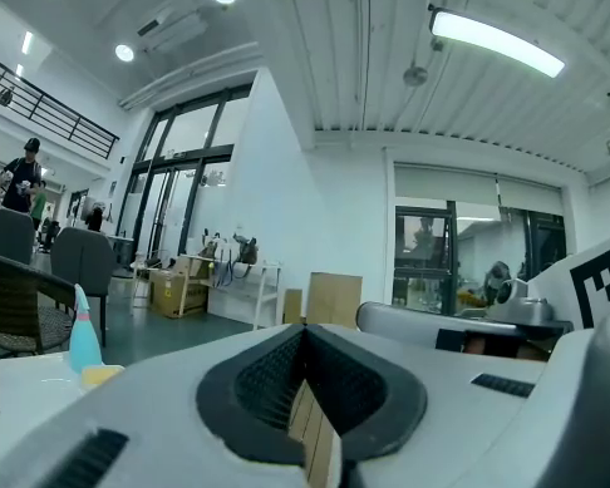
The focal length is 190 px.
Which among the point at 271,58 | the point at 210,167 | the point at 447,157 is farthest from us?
the point at 210,167

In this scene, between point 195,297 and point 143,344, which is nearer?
point 143,344

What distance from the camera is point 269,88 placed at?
2809 mm

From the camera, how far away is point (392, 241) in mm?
2159

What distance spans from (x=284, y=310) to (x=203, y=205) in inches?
91.74

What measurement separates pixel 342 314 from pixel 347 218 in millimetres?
1146

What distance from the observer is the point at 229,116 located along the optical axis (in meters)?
3.32

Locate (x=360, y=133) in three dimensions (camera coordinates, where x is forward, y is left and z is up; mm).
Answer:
(2263, -762, 1485)

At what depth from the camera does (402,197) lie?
2.36m

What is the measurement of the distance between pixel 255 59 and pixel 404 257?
4.72m

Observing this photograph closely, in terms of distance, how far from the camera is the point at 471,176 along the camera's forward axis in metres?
2.18

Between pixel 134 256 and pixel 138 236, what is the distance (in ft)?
1.47

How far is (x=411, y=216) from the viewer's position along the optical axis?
2.37m

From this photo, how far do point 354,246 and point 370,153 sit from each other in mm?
1286

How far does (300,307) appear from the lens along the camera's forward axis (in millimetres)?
2236

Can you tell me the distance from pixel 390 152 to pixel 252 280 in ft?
7.99

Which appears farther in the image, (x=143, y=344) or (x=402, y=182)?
(x=402, y=182)

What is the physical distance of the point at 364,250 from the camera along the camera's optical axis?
2220mm

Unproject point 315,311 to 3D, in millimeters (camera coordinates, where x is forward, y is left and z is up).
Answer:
(2201, -127, -808)

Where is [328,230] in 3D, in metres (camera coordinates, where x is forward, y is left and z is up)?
(2.325, -0.287, 0.170)

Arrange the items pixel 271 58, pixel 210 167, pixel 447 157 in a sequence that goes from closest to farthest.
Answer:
pixel 271 58
pixel 447 157
pixel 210 167

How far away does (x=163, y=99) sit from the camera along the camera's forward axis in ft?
11.19
